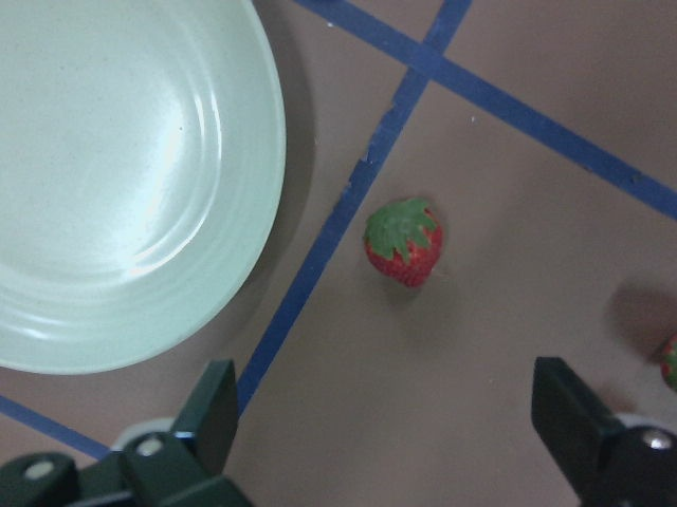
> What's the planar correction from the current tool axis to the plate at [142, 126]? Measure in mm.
Left by 96 mm, then up by 80 mm.
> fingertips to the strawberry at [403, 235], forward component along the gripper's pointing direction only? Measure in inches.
Approx. 1.4 in.
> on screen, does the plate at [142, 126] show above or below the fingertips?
Above.
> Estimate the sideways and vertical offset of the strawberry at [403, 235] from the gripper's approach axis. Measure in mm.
Right by 9 mm, then up by 39 mm.
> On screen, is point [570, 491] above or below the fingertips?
Below.
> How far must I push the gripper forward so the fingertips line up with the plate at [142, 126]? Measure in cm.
Approx. 5.8 cm.
